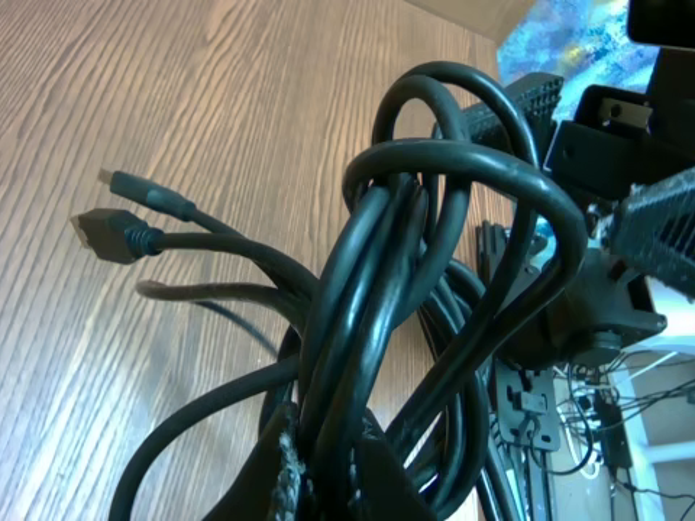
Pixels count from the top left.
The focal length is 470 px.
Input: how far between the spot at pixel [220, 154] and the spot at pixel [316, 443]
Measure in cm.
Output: About 44.6cm apart.
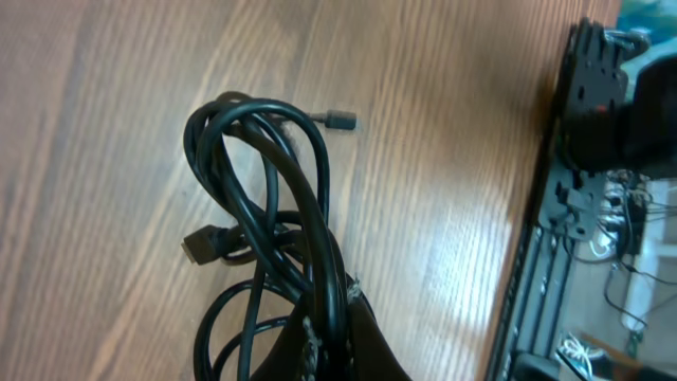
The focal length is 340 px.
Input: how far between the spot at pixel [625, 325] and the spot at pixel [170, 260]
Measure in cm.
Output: About 173.0cm apart.
